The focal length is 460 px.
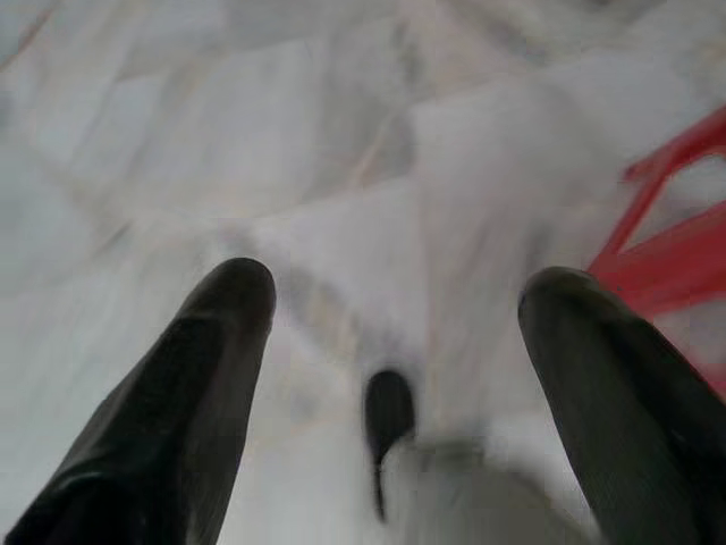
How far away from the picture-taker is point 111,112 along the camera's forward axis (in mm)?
822

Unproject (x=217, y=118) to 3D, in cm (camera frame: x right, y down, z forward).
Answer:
(-26.3, -27.2, 81.1)

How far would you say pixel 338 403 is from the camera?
642mm

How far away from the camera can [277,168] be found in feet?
2.550

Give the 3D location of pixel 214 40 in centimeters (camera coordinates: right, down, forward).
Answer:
(-28.2, -43.5, 85.5)

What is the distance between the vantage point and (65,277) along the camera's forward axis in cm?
73.4

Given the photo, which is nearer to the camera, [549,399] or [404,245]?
[549,399]

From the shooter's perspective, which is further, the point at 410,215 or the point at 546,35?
the point at 546,35

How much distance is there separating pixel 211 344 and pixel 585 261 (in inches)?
30.35

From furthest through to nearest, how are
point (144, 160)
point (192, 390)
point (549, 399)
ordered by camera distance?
1. point (144, 160)
2. point (549, 399)
3. point (192, 390)

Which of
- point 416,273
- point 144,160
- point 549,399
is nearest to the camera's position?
point 549,399

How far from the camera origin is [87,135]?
81.4cm

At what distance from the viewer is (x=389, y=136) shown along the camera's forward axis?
0.791 meters

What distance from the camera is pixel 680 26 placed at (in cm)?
88.1

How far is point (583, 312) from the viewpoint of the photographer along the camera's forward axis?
8.0 cm

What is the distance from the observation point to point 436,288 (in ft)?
2.267

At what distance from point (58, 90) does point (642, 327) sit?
1035 mm

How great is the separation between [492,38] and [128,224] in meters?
0.733

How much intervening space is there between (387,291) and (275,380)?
20.7cm

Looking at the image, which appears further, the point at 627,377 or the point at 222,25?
the point at 222,25

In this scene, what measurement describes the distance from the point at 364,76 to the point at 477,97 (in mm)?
205

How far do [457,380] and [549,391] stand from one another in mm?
577

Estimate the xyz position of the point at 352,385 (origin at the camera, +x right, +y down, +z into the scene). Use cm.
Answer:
(-2.0, 15.9, 64.9)
